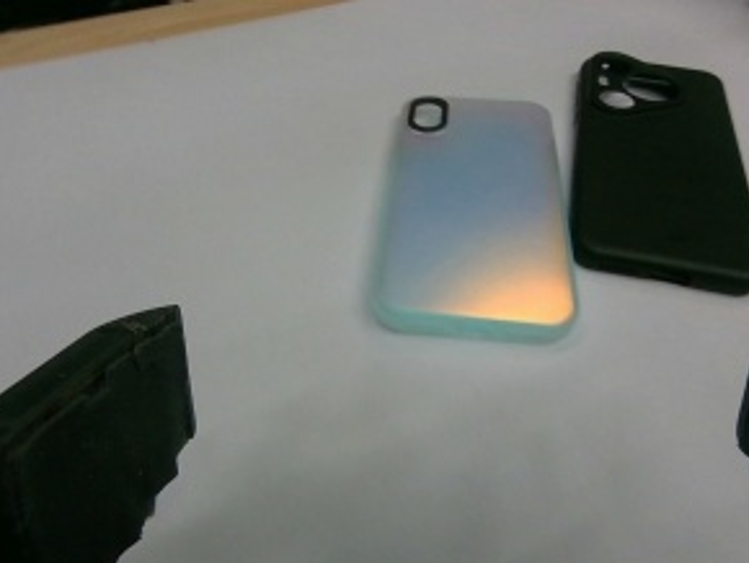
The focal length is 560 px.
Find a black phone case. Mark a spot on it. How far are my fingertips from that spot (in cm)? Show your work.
Where the fingertips would meet: pixel (461, 347), depth: about 11.4 cm
Black phone case: pixel (662, 213), depth: about 23.2 cm
Forward = object depth - fingertip depth = 23.2 - 11.4 = 11.8 cm
Right of the fingertips: about 9.4 cm
Down from the fingertips: about -4.8 cm
Straight-line distance = sqrt(forward^2 + right^2 + down^2) = sqrt(11.8^2 + 9.4^2 + (-4.8)^2) = 15.8 cm
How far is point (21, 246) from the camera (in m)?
0.223
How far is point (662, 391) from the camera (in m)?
0.190
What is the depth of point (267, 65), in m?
0.320
